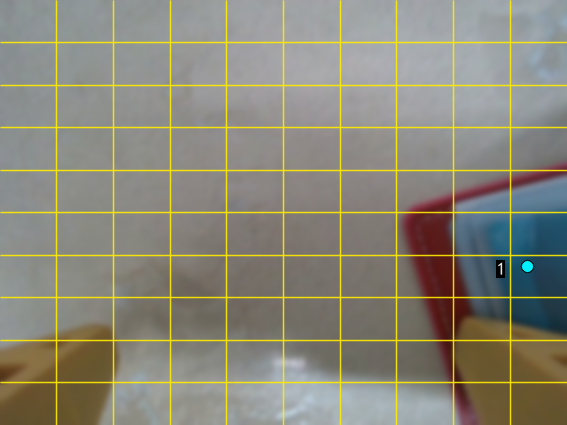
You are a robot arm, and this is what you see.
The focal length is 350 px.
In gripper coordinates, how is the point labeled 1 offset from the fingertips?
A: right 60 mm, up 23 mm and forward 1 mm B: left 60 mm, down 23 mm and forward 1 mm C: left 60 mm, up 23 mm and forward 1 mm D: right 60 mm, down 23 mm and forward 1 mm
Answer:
A
